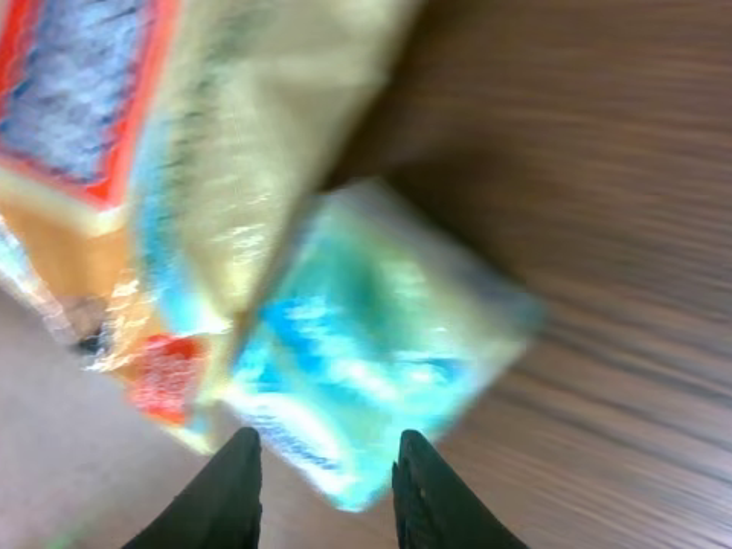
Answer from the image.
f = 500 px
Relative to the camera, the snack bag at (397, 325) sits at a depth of 11.1cm.
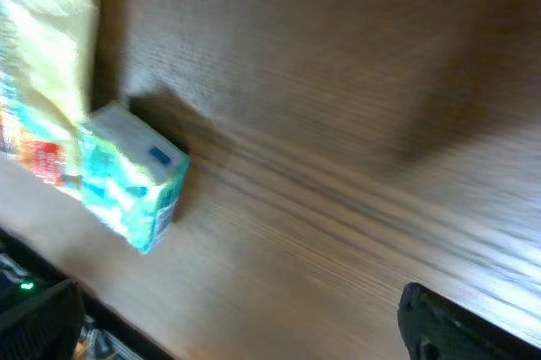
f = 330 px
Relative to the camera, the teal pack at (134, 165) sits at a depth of 15.1cm.
